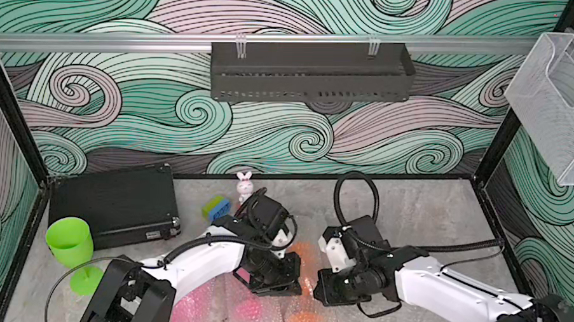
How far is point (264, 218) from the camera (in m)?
0.79
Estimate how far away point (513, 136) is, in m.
1.14
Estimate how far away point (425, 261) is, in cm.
65.5
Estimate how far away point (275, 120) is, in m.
1.14
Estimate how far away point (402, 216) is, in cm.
115.4
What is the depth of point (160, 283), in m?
0.56
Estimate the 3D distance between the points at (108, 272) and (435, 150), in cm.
97.8
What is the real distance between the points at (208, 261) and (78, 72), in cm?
64.5
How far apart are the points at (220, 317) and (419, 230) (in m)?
0.53
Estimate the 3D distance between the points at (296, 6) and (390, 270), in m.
0.58
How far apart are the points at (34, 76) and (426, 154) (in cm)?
99.6
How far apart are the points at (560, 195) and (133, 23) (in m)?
0.97
